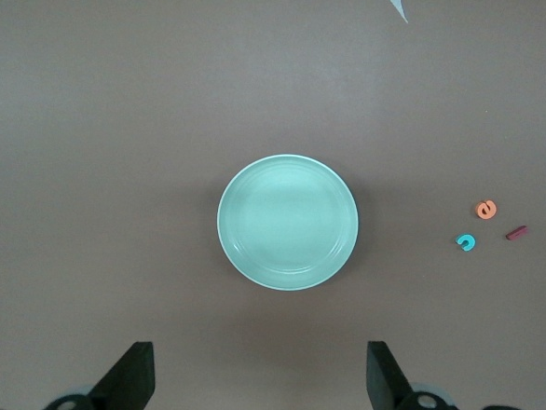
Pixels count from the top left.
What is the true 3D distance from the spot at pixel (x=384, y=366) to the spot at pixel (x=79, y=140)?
54.0cm
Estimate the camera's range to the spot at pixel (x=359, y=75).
47.8cm
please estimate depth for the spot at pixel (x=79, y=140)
53.3cm
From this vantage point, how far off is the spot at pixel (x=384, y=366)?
12.4cm
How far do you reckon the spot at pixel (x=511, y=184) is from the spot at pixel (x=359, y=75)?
25.9cm
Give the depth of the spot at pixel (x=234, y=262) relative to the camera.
52.2cm
